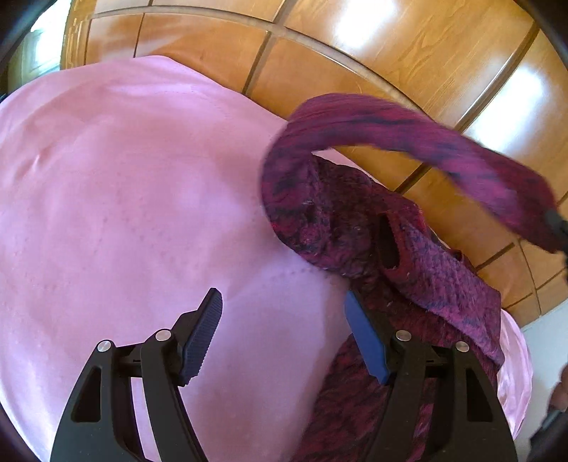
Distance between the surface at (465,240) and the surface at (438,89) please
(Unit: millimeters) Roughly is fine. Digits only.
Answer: 397
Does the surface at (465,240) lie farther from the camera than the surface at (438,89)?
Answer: Yes.
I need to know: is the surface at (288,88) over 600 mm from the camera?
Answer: No.
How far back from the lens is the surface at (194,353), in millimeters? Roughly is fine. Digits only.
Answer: 71
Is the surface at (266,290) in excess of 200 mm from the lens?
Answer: No.
